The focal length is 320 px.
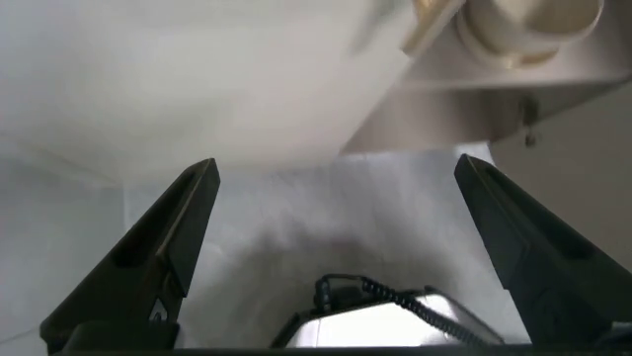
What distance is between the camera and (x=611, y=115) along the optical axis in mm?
494

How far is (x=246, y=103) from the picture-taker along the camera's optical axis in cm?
35.2

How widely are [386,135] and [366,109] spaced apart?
1.032 feet

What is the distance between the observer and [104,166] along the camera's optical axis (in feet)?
1.665

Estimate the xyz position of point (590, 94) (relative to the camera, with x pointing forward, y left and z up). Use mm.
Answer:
(517, -444, 142)

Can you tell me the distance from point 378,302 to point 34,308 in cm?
46.3

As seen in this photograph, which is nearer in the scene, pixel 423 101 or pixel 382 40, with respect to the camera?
pixel 382 40

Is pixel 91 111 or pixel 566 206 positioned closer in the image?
pixel 91 111

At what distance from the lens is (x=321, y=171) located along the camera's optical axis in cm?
76.1

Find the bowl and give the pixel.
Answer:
(529, 24)

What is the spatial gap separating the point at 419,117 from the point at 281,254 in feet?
1.430

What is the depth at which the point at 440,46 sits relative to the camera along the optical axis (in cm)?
43.8

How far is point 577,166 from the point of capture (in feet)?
1.823

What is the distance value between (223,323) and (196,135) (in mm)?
447

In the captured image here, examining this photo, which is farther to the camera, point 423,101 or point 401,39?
point 423,101

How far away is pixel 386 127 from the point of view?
0.713 meters

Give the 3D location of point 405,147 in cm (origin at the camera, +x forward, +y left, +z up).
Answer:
(71.5, -19.9, 7.7)

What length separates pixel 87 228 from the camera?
0.530 metres
